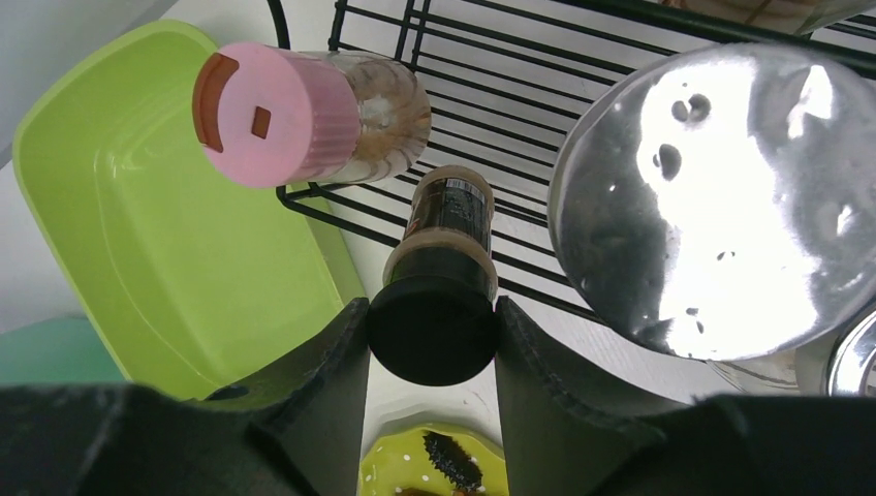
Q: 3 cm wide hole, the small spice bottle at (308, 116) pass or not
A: No
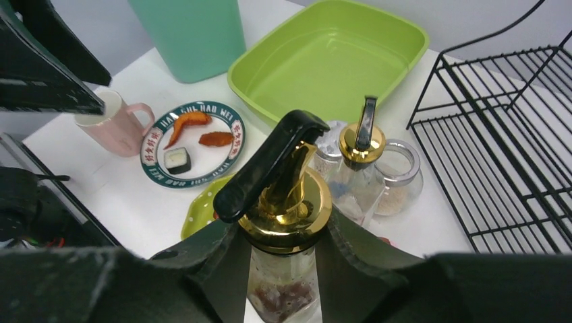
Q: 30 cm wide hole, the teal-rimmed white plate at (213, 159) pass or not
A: Yes
